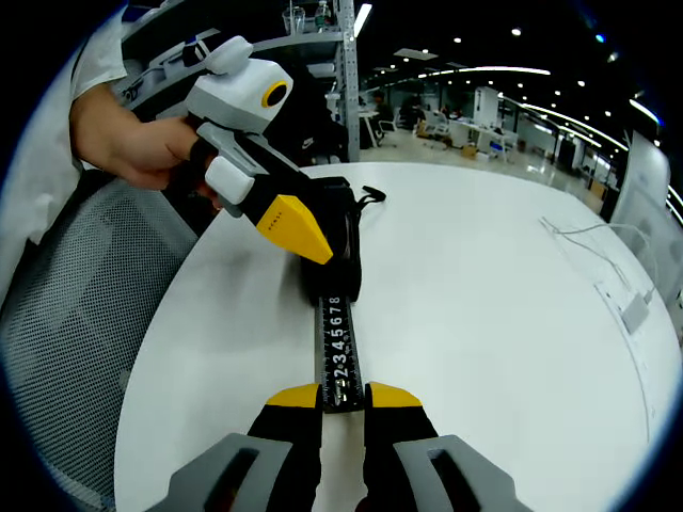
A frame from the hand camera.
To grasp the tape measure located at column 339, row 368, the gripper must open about 2.2 centimetres.
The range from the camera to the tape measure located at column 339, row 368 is 12.0 centimetres.
